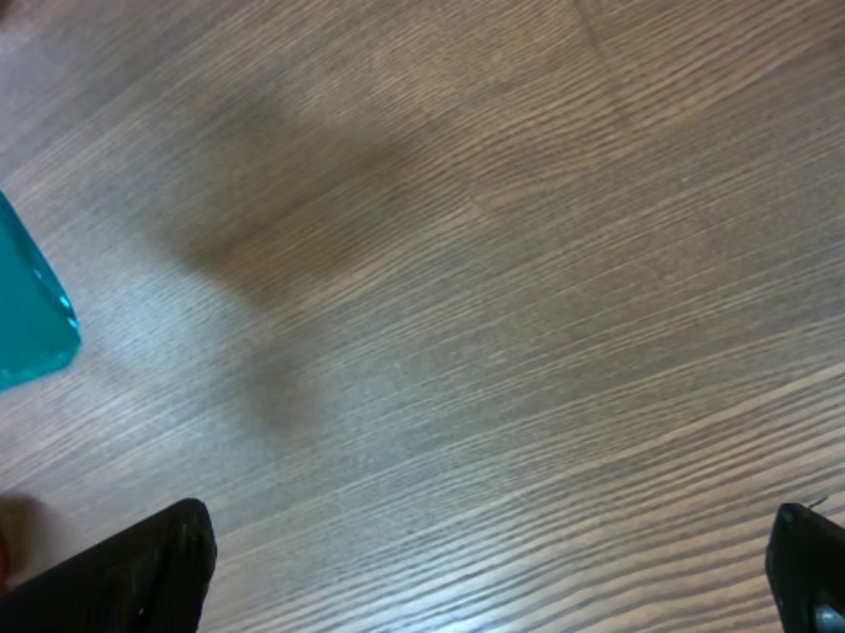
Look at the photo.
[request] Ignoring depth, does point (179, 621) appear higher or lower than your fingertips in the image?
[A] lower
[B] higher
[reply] A
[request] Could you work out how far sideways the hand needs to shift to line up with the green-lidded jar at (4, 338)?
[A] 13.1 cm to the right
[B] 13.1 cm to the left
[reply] B
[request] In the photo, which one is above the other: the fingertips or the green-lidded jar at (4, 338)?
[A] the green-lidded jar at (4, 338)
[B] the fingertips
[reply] A
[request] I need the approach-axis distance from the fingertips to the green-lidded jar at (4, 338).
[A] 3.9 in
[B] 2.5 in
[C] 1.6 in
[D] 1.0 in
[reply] B
